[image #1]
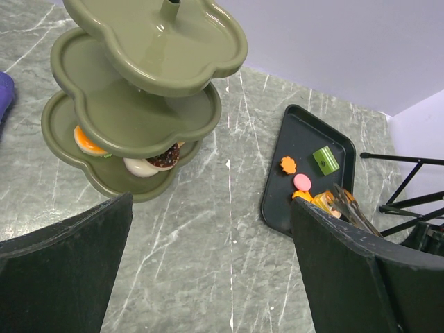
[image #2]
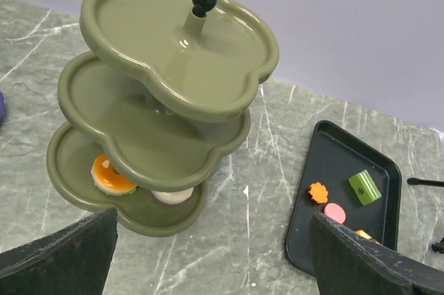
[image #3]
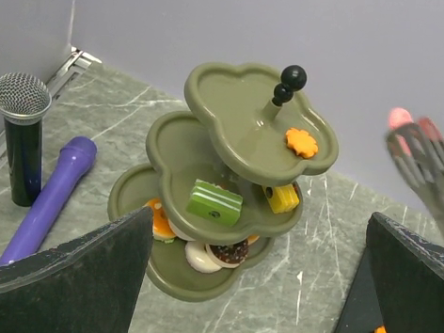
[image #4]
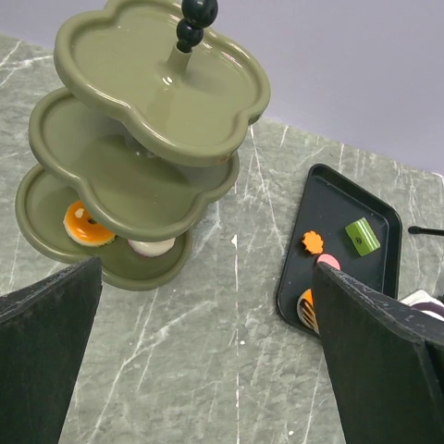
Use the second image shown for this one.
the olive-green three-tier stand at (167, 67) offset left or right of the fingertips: left: 5.0 centimetres
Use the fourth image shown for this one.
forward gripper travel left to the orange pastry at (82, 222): 22.0 centimetres
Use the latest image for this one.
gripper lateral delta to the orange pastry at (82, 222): left: 17.7 centimetres
